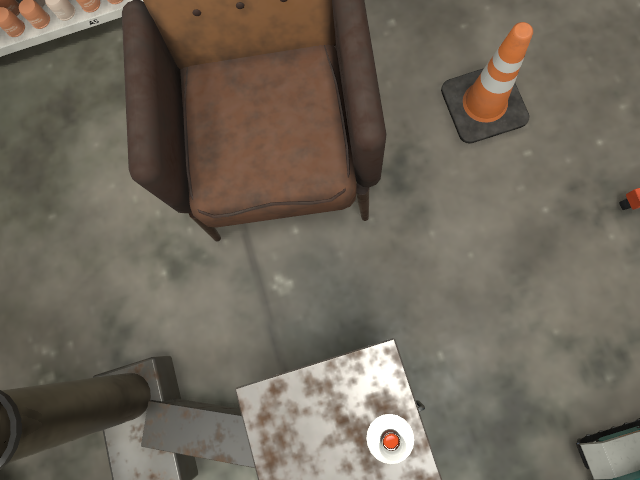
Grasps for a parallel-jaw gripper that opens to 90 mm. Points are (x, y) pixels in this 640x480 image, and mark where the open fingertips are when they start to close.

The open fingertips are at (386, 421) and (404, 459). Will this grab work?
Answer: Yes

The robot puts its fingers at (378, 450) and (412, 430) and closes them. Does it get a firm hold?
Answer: No

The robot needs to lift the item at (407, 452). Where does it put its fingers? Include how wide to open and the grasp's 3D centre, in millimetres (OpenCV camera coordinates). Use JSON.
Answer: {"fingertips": [[381, 412], [387, 435]], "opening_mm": 52, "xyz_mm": [150, 428, 1138]}

